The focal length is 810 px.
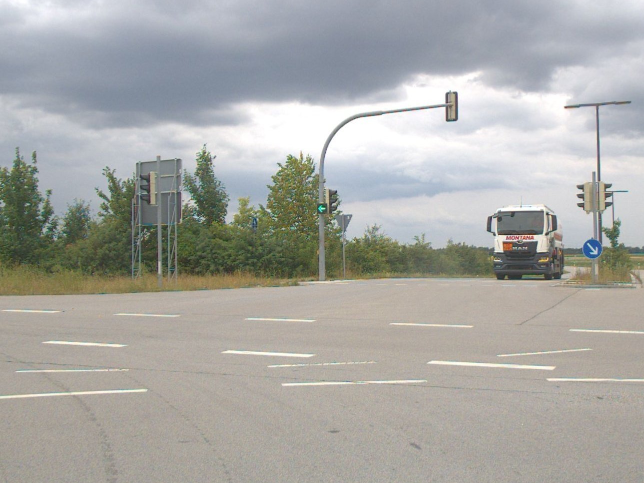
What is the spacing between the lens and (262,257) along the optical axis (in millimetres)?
33899

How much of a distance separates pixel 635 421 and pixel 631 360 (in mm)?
3218

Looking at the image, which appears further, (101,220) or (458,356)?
(101,220)

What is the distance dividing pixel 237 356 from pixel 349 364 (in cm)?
166

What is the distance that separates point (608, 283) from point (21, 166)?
2419 centimetres

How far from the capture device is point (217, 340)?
12.0m

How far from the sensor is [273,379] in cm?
868

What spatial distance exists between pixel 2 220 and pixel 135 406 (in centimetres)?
2801

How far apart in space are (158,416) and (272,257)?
26691mm

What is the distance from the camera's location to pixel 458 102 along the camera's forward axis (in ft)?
95.4

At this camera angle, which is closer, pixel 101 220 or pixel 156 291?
pixel 156 291

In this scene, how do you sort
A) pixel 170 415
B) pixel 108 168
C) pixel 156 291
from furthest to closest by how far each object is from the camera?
pixel 108 168
pixel 156 291
pixel 170 415

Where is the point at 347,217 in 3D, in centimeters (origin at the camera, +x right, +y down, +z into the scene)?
(108, -100, 3424)

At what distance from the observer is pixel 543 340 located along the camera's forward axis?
1133 centimetres

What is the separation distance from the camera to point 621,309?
15.8 m

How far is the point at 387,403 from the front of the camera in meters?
7.34

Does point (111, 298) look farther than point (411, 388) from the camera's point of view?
Yes

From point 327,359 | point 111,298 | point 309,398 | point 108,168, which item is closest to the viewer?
point 309,398

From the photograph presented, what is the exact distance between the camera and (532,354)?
33.2 ft

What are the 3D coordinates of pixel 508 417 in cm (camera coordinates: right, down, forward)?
(153, 137, 660)

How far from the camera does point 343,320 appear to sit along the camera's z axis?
47.7ft

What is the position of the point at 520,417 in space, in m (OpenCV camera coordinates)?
(1.64, 1.39, 6.62)

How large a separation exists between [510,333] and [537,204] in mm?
24983
